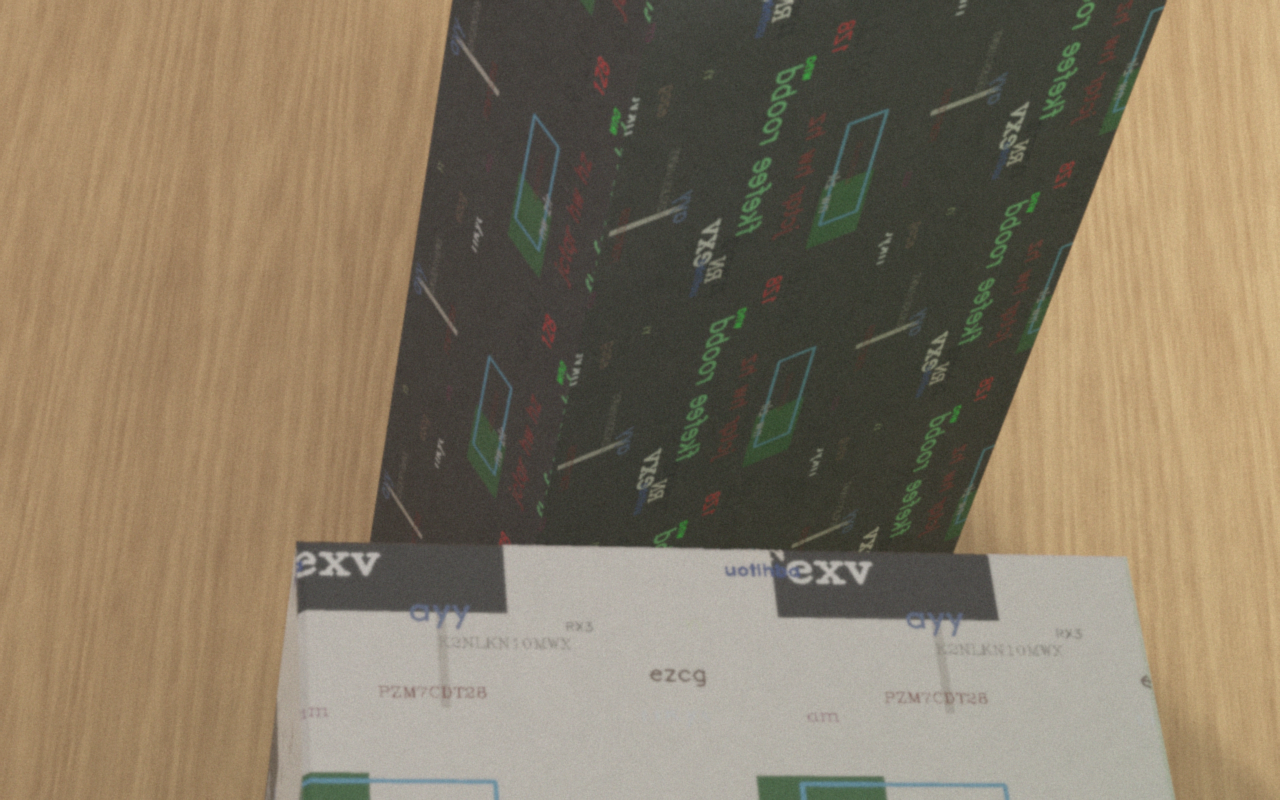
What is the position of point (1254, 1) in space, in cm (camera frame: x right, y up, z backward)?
(12.1, 7.8, -67.8)

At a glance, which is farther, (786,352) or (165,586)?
(165,586)

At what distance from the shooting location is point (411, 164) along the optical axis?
619mm

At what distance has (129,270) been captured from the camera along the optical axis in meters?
0.595

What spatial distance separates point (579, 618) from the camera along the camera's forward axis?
362 mm

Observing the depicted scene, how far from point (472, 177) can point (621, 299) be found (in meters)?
0.029

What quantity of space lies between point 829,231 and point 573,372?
40 mm

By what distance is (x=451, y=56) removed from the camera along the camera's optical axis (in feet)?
1.485

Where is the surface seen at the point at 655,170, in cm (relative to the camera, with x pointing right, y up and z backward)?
(0.2, 2.8, -42.7)

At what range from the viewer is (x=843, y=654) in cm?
36.4

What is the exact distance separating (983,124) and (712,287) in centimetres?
4.3

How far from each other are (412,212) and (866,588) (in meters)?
0.257

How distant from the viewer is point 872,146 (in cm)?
45.2

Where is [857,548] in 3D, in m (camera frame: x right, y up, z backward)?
(0.034, -0.024, -0.546)

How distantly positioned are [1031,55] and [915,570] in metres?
0.108

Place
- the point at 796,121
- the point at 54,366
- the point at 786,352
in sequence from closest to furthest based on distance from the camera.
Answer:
the point at 796,121 → the point at 786,352 → the point at 54,366

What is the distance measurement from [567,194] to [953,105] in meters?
0.055

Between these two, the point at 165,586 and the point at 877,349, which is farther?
the point at 165,586

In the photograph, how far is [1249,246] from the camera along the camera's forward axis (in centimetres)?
63.8

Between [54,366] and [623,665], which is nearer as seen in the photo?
[623,665]

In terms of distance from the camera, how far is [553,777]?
1.147 ft

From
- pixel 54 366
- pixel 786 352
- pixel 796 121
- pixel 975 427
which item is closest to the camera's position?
pixel 796 121

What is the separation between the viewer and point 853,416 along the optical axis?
50.9 centimetres
